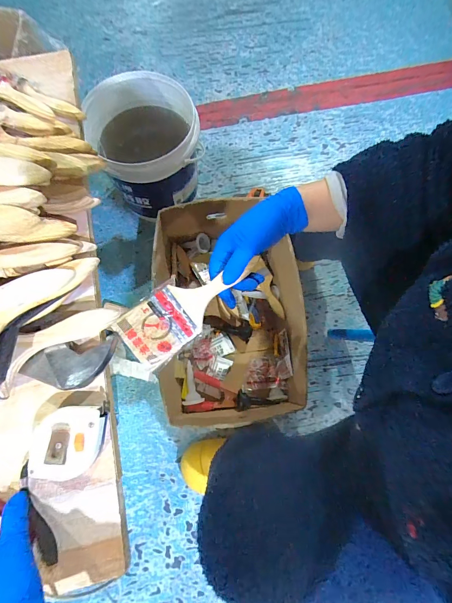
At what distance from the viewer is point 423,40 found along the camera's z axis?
1.06m

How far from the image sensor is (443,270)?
261 millimetres

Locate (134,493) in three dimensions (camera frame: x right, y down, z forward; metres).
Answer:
(-0.215, 0.449, 0.713)

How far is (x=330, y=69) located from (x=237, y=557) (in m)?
1.30

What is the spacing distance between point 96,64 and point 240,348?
1.11 meters

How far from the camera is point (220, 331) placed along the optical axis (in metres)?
0.78

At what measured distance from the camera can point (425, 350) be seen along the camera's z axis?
252mm

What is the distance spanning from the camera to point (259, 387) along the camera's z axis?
734 mm

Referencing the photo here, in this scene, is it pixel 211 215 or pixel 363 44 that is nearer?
pixel 211 215

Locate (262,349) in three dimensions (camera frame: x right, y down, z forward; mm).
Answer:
(93, 123, 782)

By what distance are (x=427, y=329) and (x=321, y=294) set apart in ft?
1.90

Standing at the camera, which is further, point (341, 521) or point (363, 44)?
point (363, 44)

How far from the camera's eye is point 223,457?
1.440ft

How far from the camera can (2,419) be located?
1.044 ft

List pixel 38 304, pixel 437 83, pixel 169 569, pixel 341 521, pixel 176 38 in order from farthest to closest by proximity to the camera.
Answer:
pixel 176 38
pixel 437 83
pixel 169 569
pixel 341 521
pixel 38 304

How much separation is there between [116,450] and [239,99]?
1.08 meters

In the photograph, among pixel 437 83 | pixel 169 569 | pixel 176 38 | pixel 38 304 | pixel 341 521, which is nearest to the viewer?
pixel 38 304

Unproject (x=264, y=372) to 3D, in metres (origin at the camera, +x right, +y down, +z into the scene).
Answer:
(0.096, 0.175, 0.753)

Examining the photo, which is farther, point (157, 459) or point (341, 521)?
point (157, 459)

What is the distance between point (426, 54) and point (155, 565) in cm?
173.0

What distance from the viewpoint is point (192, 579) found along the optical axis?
0.67 meters

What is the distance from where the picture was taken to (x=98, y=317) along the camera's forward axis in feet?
1.00

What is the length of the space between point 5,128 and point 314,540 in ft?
1.93
